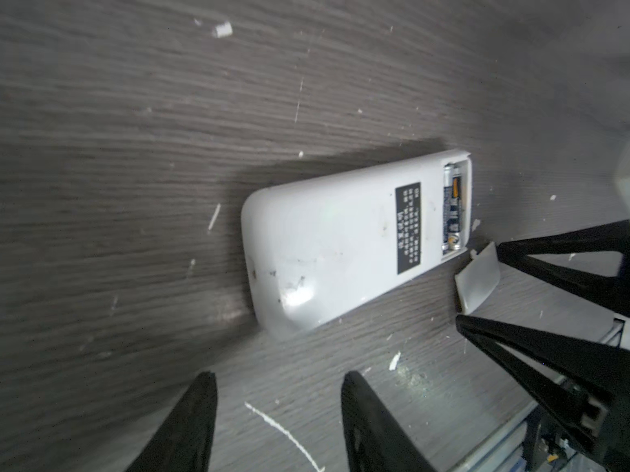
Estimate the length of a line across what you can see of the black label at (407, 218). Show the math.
Real span ≈ 3.6 cm
Edge pixels: (407, 185), (409, 268)
Span in pixels = √((409 − 407)² + (268 − 185)²) = 83 px
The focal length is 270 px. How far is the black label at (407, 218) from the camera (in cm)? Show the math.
Distance = focal length × real span / span in pixels = 270 × 3.6 / 83 = 11.7 cm
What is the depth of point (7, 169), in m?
0.068
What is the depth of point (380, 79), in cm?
12.5
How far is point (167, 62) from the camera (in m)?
0.082
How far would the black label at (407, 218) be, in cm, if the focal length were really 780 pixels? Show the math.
Distance = focal length × real span / span in pixels = 780 × 3.6 / 83 = 33.8 cm
